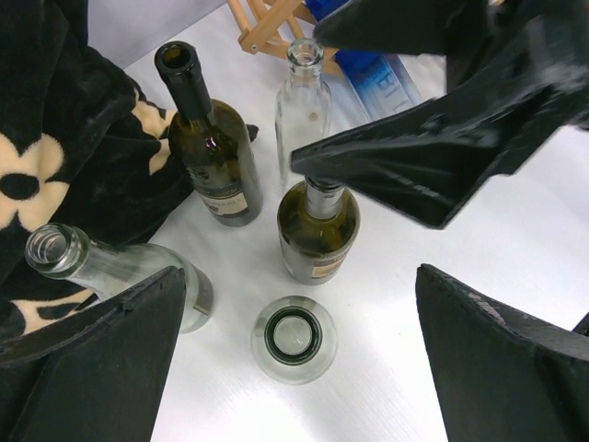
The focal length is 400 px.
**hmm, the olive-green wine bottle at (x=317, y=209)... left of my hand or right?**
right

**fingertips to the olive-green wine bottle at (x=317, y=209), forward component along the gripper's axis only? (in millimeters) Digits only.**
116

